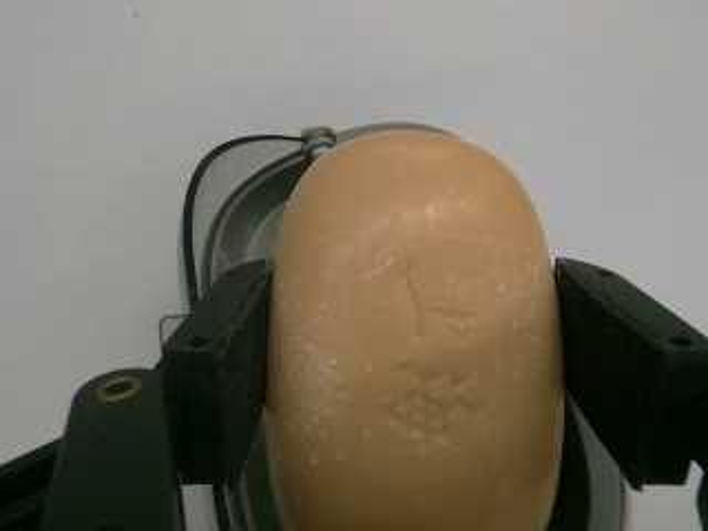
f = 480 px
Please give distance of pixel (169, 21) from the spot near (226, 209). Approximately 13.6 centimetres.
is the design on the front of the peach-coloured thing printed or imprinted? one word imprinted
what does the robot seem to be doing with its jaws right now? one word gripping
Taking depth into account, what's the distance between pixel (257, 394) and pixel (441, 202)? Approximately 4.7 centimetres.
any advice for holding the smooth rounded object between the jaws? grip its sides firmly but gently
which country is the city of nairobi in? nairobi is in kenya.
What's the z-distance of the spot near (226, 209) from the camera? Approximately 13.3 centimetres.
